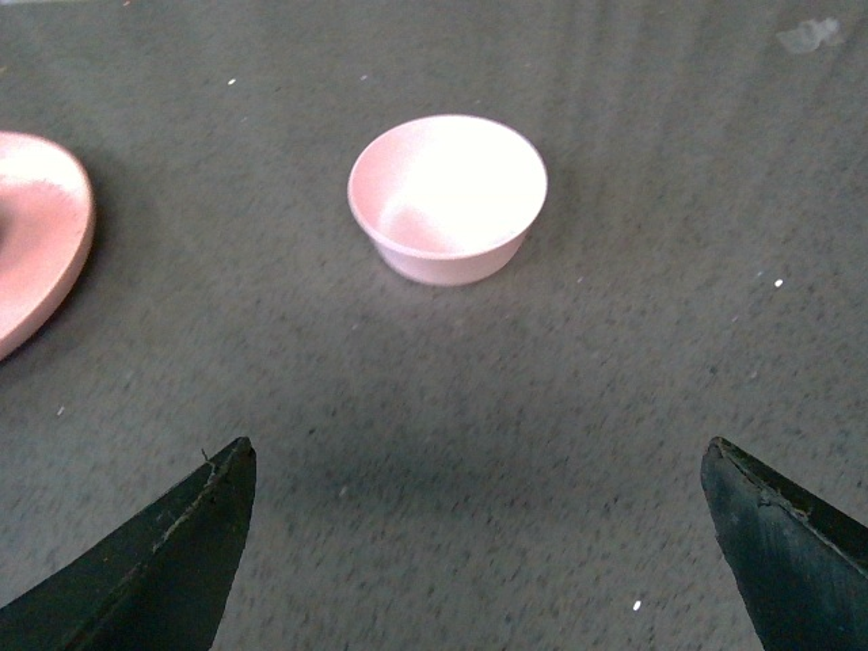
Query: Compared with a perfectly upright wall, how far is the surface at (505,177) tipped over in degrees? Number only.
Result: 24
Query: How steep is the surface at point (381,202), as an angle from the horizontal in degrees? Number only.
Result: 63
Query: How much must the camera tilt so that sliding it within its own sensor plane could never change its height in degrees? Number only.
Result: 35
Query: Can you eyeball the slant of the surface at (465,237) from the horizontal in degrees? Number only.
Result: 3
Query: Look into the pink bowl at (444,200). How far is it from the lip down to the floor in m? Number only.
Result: 0.048
